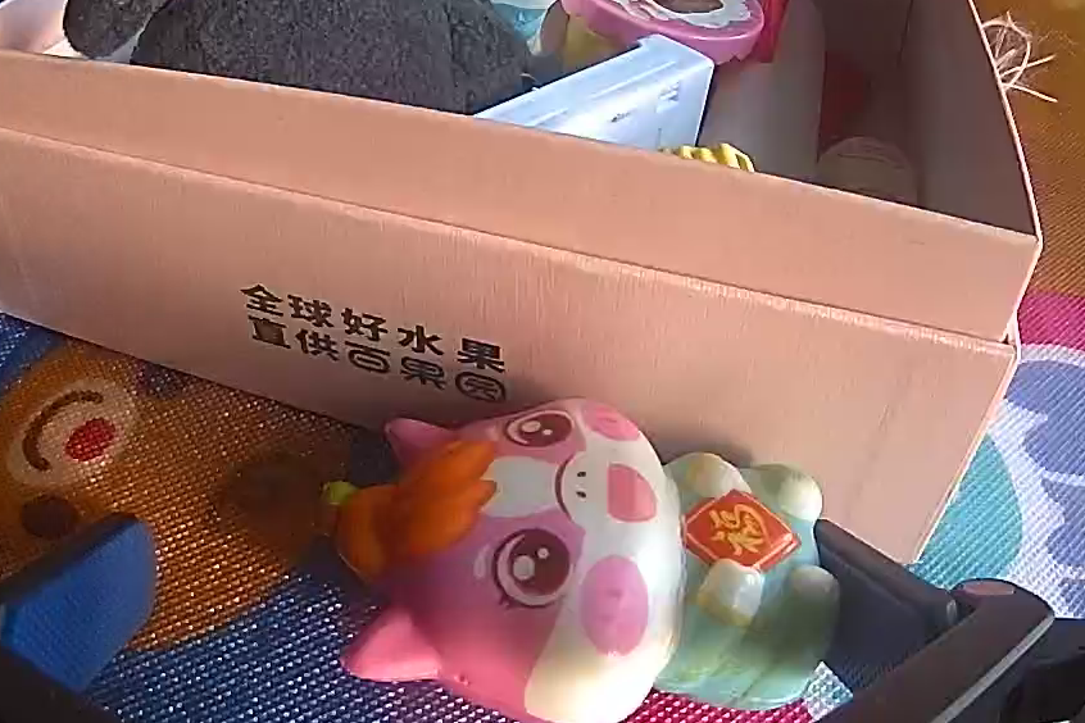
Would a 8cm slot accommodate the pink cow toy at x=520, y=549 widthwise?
Yes
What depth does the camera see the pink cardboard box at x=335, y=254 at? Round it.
15cm
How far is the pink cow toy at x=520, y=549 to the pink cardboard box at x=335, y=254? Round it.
6cm
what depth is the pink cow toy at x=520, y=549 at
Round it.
11cm
